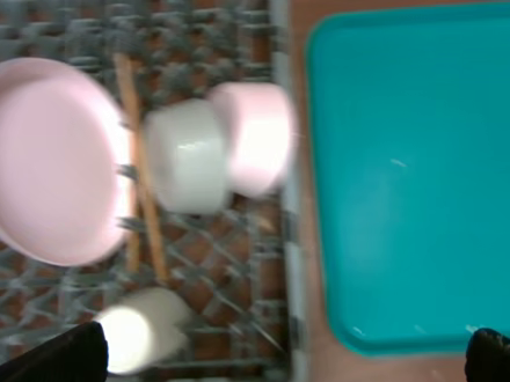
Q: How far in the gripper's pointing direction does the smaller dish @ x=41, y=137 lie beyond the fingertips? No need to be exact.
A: The remaining forward travel before the fingers are even with the smaller dish @ x=41, y=137 is 262 millimetres.
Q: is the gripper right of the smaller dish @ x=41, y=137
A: yep
